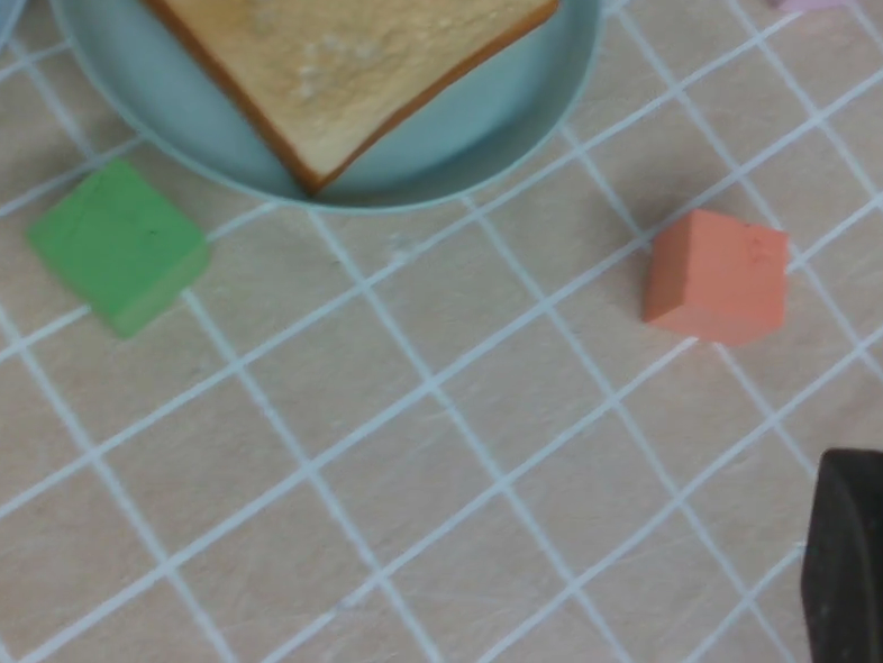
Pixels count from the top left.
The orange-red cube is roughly 2 inches across.
